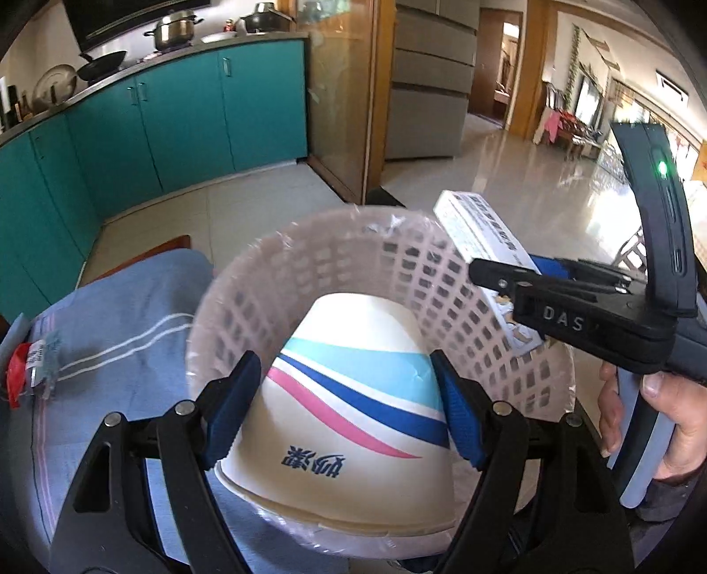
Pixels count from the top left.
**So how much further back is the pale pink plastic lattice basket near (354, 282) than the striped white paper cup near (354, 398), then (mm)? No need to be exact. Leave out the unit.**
200

